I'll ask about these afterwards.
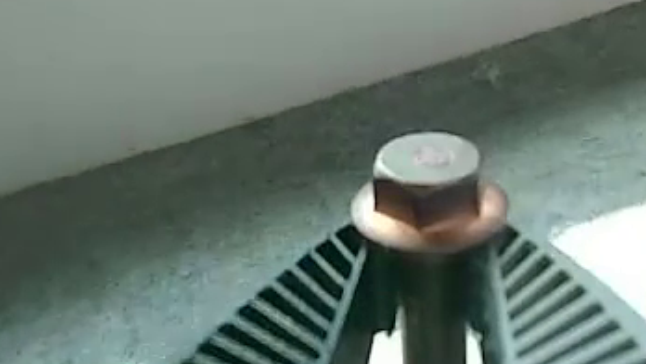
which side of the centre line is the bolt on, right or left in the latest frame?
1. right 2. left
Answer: 1
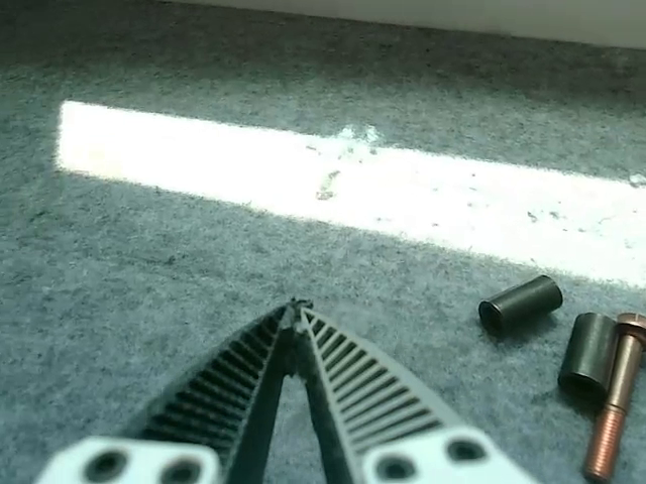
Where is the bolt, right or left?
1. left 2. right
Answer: 2
